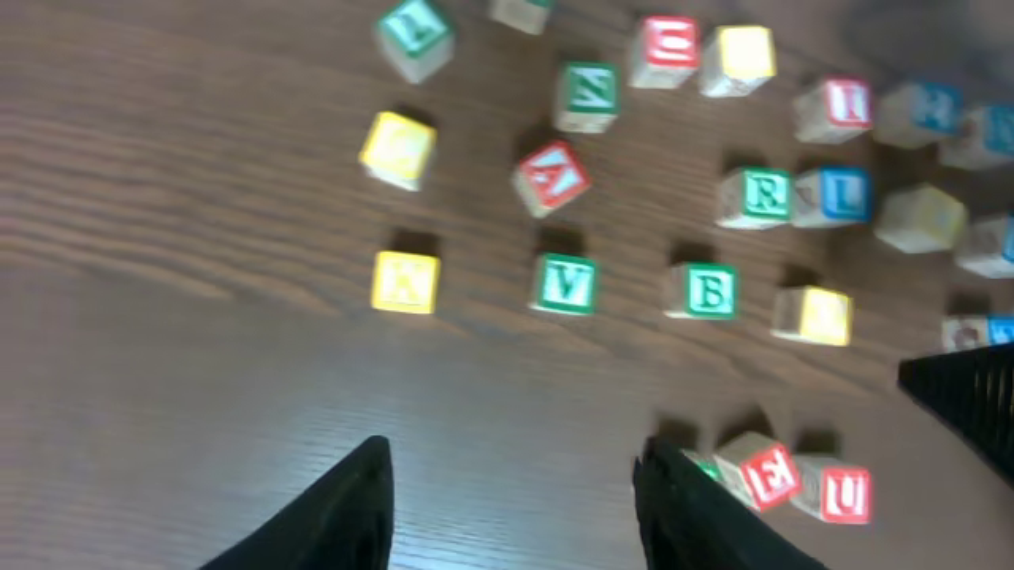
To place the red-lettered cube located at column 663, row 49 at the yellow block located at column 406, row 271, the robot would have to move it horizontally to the left in the image.
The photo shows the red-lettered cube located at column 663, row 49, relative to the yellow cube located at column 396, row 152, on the right.
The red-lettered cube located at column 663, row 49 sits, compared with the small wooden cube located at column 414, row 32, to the right in the photo.
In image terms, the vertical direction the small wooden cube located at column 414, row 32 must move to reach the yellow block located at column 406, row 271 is down.
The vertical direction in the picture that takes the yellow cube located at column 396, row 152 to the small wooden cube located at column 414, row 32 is up.
